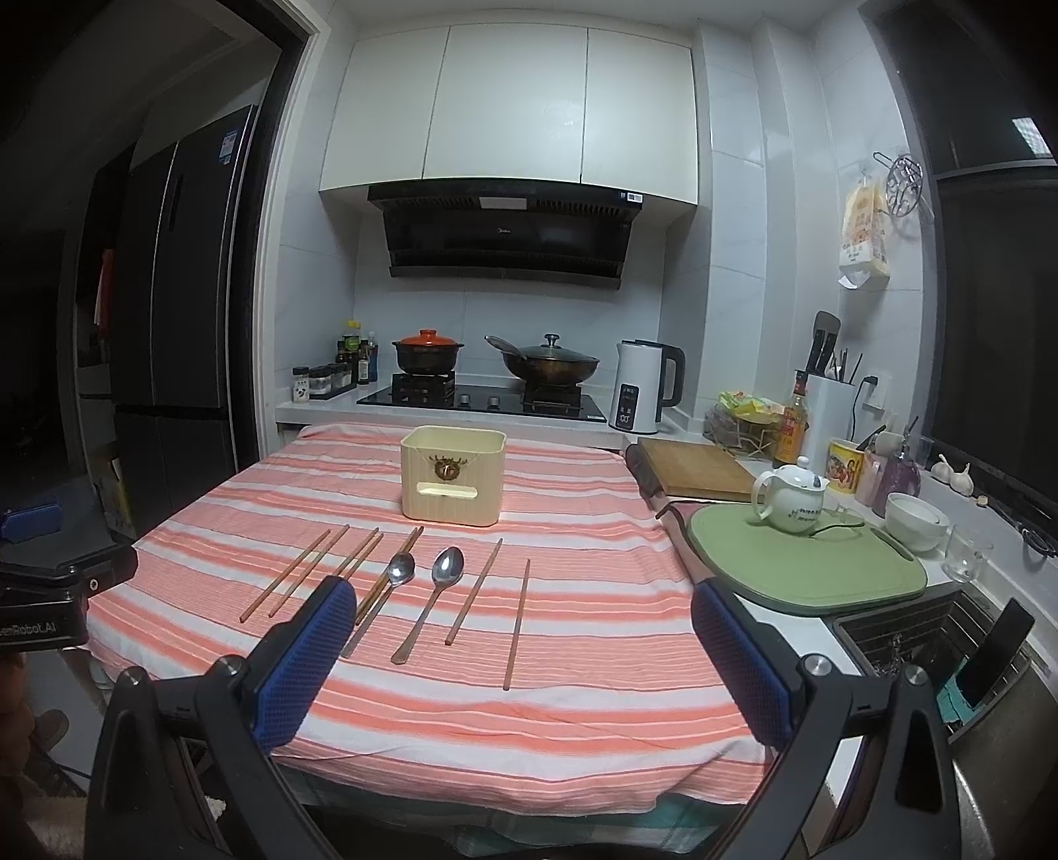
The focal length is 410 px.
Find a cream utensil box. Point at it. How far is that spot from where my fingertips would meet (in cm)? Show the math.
Where the fingertips would meet: pixel (525, 569), depth: about 12.9 cm
Cream utensil box: pixel (449, 467), depth: about 61.0 cm
Forward = object depth - fingertip depth = 61.0 - 12.9 = 48.1 cm
Right of the fingertips: about -11.0 cm
Down from the fingertips: about -2.1 cm
Straight-line distance = sqrt(forward^2 + right^2 + down^2) = sqrt(48.1^2 + (-11.0)^2 + (-2.1)^2) = 49.4 cm
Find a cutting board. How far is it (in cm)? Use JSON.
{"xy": [688, 470], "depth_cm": 74.0}
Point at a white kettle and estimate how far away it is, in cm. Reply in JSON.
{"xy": [637, 401], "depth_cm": 102.6}
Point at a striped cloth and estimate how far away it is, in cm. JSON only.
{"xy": [619, 712], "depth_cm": 30.9}
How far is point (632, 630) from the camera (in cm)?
42.1
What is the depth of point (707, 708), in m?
0.301
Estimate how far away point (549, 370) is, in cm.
120.3
